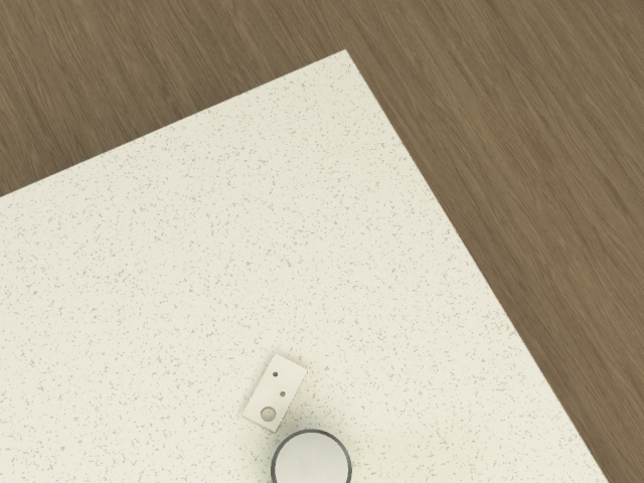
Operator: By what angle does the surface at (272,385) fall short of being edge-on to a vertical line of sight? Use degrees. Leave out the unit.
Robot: 90
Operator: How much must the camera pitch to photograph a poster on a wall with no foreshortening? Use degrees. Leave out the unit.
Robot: 69
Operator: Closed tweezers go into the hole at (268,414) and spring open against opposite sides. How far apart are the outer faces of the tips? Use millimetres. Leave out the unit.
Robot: 16
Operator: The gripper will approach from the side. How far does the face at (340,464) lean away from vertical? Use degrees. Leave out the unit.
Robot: 90
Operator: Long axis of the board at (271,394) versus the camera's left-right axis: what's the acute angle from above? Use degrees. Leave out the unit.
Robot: 63
